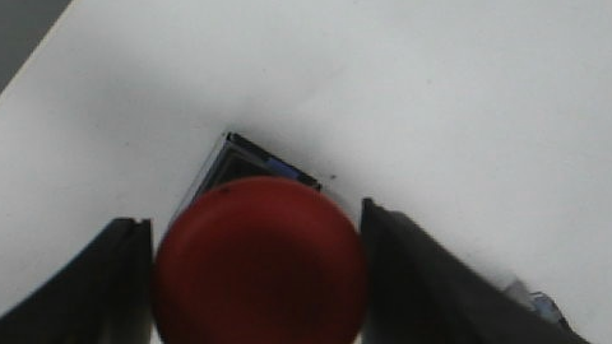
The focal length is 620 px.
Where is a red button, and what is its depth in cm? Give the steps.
Location: (260, 280)
Opposite edges: (153, 286), (366, 286)
Size in the image = 366 - 153 = 213 px
Physical size ≈ 3.8 cm
Distance = focal length · physical size / size in the image = 620 · 3.8 / 213 = 11.1 cm
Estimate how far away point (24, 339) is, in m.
0.075
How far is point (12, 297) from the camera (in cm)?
17.7
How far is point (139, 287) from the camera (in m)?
0.111
